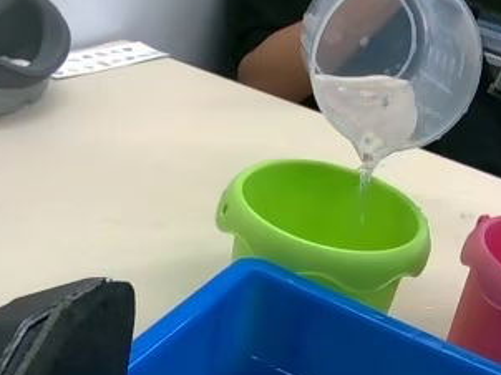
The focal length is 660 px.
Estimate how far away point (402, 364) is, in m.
0.306
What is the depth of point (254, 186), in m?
0.391
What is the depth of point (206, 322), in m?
0.290
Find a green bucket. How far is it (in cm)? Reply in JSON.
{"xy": [279, 211], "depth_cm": 41.3}
